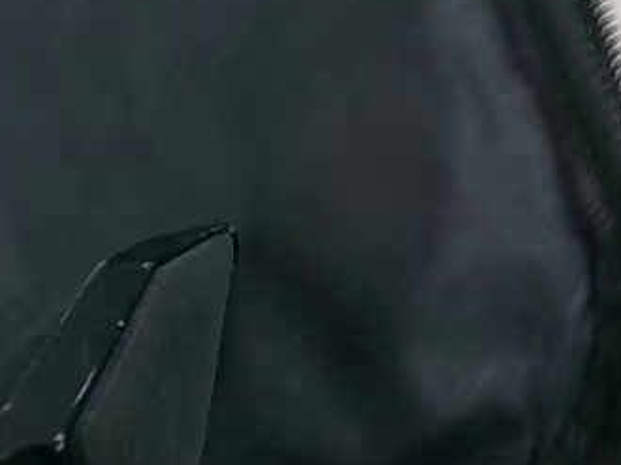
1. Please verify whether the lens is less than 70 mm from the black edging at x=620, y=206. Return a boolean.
false
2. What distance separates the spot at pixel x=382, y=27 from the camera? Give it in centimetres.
11.1 cm
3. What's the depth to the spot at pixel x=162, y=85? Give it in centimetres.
11.7 cm
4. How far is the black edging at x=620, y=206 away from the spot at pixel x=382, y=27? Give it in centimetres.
4.4 cm
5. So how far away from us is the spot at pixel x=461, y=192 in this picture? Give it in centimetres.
10.2 cm
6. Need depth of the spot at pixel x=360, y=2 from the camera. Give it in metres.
0.114 m
